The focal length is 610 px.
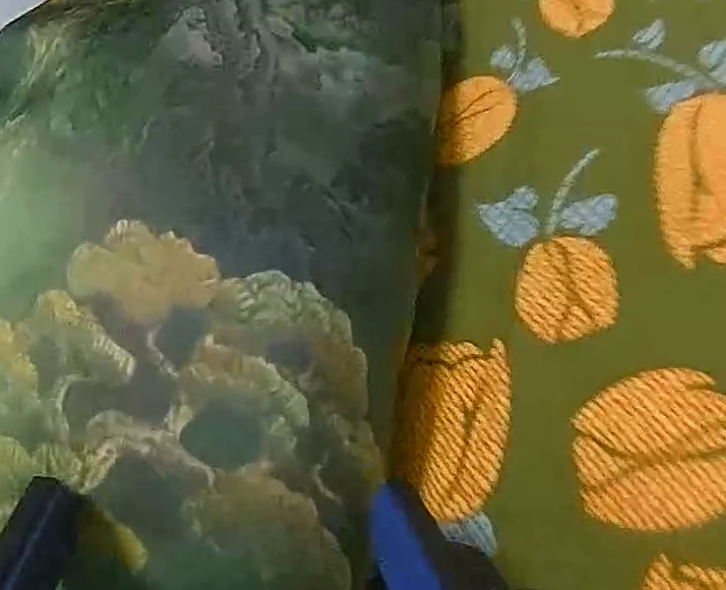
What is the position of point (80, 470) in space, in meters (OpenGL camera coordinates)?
(-0.054, -0.034, -0.105)

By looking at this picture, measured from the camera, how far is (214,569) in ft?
0.34

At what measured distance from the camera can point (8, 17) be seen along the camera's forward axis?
165.1 centimetres

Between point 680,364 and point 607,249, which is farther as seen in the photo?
point 607,249

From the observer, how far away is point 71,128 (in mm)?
137

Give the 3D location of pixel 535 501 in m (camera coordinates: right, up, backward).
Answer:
(0.041, -0.046, -0.130)

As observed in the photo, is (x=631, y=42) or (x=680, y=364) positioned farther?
(x=631, y=42)

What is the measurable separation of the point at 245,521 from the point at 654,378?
0.09 metres

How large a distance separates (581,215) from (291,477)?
9.6 cm

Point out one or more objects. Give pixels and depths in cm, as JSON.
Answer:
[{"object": "garment", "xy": [189, 195], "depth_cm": 12.5}]

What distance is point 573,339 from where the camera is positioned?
0.14 m

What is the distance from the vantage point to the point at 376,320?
0.14m

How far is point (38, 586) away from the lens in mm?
80

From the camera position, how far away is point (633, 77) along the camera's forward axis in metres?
0.15

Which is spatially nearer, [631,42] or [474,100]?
[631,42]

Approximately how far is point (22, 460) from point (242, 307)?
0.183ft

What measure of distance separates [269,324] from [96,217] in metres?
0.05

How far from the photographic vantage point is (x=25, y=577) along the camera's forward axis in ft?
0.25
